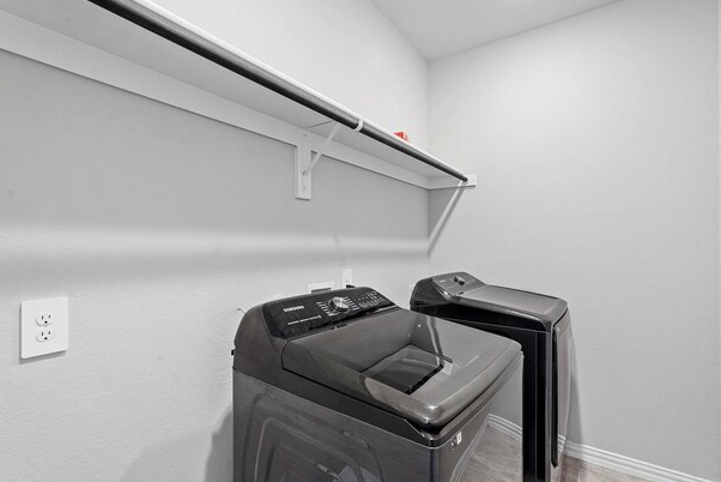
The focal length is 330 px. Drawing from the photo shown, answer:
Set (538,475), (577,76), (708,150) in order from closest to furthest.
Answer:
1. (538,475)
2. (708,150)
3. (577,76)

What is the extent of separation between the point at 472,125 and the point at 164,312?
7.09 feet

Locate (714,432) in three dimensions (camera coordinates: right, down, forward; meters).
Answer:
(1.72, 0.93, 1.62)

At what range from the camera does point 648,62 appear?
1782 millimetres

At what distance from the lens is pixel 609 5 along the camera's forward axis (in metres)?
1.88

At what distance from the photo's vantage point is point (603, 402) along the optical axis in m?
1.88

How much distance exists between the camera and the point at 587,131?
1938 mm

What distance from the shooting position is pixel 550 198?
6.68 ft

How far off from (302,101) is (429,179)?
156 cm

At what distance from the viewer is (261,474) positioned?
89 cm

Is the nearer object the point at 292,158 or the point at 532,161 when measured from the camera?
the point at 292,158

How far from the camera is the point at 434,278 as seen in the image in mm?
1691

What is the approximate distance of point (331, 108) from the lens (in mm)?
1053

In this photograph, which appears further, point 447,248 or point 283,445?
point 447,248

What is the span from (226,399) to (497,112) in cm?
224

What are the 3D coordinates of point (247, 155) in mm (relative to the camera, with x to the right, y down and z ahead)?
(-396, -299, 1162)

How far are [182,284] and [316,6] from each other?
1.30m

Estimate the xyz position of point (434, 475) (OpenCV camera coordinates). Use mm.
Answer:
(131, 417, 594)

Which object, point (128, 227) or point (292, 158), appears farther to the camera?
point (292, 158)

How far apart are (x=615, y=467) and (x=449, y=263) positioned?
56.3 inches

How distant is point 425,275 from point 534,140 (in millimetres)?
1129

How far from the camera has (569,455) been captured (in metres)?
1.94

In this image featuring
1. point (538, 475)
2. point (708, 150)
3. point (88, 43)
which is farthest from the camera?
point (708, 150)
